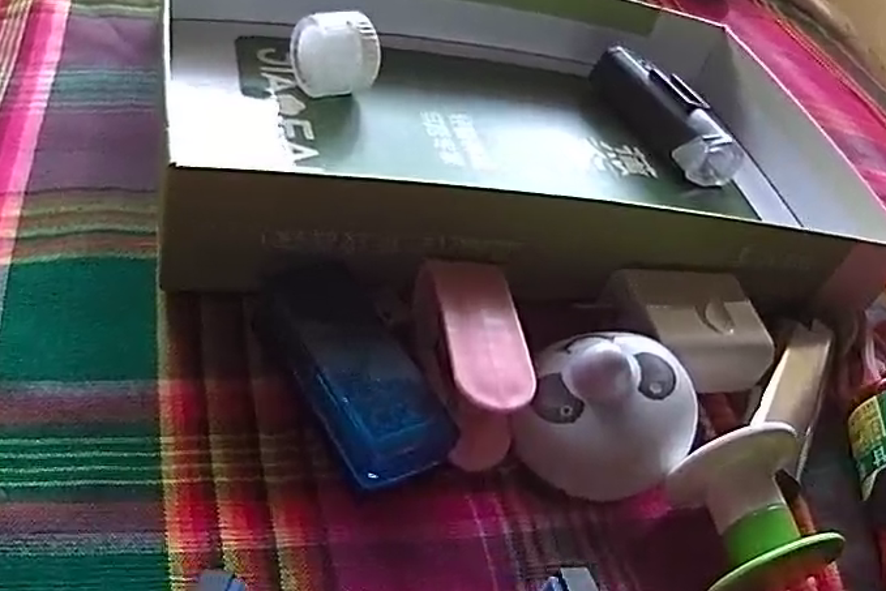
which way does the pink strip move in the image to get to the green box located at (497, 228), up or down?
[a] down
[b] up
b
Which way should someone move the white panda toy so it appears centred left-to-right in the photo, with the camera unchanged?
[a] right
[b] left
b
Which direction, right or left, would a robot push the green box located at (497, 228) to get it to the blue case located at (360, 385)?
[a] left
[b] right
a
When the blue case located at (360, 385) is moved to the green box located at (497, 228), is the motion up or down in the image?
[a] up
[b] down
a
In the image, should the white panda toy move up or down to reach the green box located at (497, 228)?
[a] up
[b] down
a
Would a finger opening of 0.45 inches be too small for the blue case located at (360, 385)?
[a] Yes
[b] No
a
